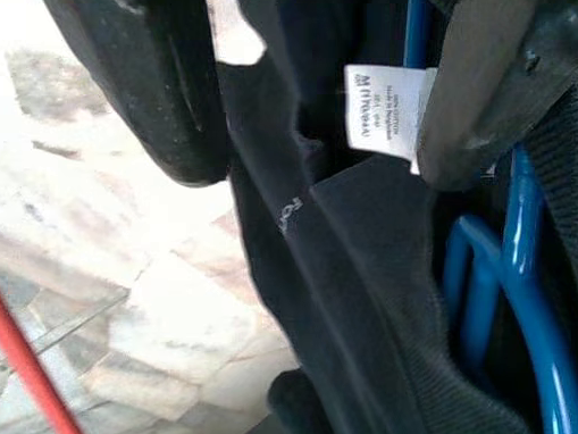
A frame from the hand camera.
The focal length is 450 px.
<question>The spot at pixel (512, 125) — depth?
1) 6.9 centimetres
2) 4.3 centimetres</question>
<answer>1) 6.9 centimetres</answer>
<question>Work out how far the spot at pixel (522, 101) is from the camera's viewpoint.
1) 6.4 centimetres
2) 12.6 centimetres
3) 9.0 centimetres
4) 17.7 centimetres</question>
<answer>1) 6.4 centimetres</answer>
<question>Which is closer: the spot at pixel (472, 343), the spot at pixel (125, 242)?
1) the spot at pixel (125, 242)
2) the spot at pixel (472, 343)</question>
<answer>2) the spot at pixel (472, 343)</answer>
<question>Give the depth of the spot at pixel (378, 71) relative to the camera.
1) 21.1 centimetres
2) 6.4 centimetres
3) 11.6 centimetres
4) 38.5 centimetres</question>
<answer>3) 11.6 centimetres</answer>
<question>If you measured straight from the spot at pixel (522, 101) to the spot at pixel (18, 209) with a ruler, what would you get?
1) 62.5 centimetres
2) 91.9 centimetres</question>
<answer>2) 91.9 centimetres</answer>
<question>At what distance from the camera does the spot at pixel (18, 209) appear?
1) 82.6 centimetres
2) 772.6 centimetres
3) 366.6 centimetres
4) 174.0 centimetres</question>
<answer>1) 82.6 centimetres</answer>
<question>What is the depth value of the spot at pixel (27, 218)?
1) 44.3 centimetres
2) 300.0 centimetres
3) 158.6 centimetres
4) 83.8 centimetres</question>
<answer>4) 83.8 centimetres</answer>
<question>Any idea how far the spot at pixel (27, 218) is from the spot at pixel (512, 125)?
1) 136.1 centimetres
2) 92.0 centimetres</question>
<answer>2) 92.0 centimetres</answer>
